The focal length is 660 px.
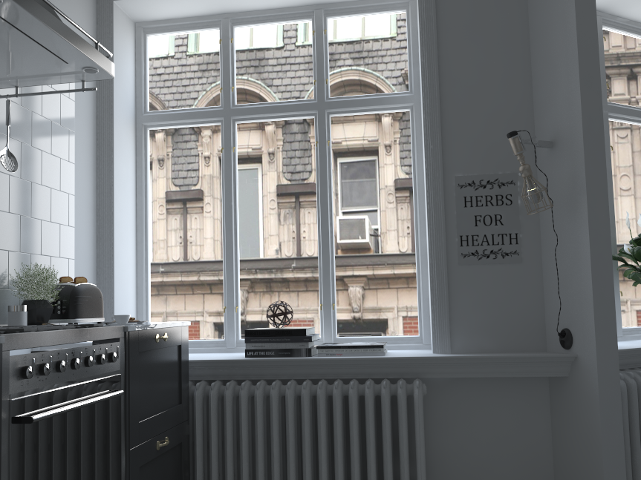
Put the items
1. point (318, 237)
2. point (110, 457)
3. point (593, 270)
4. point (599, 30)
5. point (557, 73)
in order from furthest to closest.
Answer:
point (599, 30) → point (318, 237) → point (557, 73) → point (593, 270) → point (110, 457)

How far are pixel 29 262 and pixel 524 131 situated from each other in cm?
248

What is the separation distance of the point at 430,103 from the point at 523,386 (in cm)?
151

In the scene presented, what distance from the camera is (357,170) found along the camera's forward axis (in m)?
3.84

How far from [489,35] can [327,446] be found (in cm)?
225

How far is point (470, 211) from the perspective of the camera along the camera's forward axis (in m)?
3.37

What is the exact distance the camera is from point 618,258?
12.5 ft

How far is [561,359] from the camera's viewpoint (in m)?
3.09

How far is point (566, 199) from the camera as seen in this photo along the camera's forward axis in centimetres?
315

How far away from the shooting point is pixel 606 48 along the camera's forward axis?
421 cm

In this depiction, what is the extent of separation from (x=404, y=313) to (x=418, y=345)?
0.20m

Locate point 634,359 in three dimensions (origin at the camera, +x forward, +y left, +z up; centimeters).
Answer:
(341, -162, -62)

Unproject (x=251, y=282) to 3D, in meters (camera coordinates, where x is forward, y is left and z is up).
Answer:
(3.86, 0.41, -0.25)

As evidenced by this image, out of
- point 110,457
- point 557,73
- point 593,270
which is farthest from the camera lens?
point 557,73

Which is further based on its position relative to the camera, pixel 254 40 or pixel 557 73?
pixel 254 40

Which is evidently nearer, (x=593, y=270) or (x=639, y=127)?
(x=593, y=270)

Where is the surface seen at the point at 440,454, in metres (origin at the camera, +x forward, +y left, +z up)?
(3.28, -0.60, -1.07)

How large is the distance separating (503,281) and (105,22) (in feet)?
8.61

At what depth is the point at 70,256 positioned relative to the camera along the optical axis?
334 cm

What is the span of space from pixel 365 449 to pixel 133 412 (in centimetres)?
129

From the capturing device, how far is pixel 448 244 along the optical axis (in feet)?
11.1

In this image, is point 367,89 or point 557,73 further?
point 367,89

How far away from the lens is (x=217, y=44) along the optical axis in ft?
13.2
